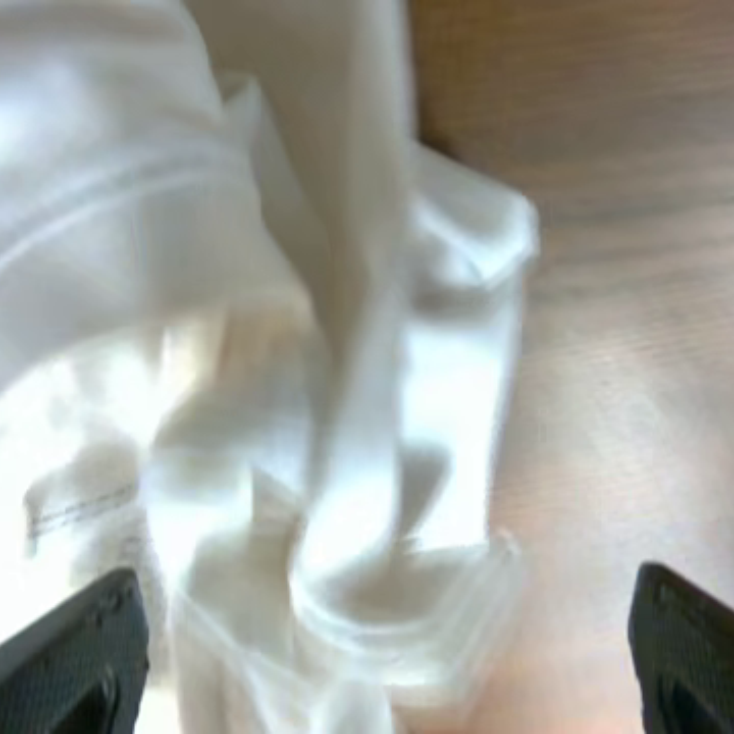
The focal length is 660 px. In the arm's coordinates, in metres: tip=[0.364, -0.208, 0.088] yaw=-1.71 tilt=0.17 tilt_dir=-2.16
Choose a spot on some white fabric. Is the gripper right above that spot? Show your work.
White fabric: pixel (131, 288)
Going straight down, the gripper lands at: (341, 346)
Offset right in the picture ≈ -0.046 m
Offset up in the picture ≈ 0.019 m
Picture right, in the arm's axes = (cos(yaw), sin(yaw)) = (cos(-1.71), sin(-1.71)) = (-0.139, -0.990)
Picture up, in the arm's axes = (-sin(yaw), cos(yaw)) = (0.990, -0.139)
Move = offset right * picture right + offset up * picture up = -0.046 * (-0.139, -0.990) + 0.019 * (0.990, -0.139) = (0.025, 0.043) m
Target = tip + move = (0.364, -0.208) + (0.025, 0.043) = (0.389, -0.165) m
Distance to move = sqrt(0.025^2 + 0.043^2) = 0.050 m
Lined up (within 0.02 m)? 0.050 >= 0.02, so no
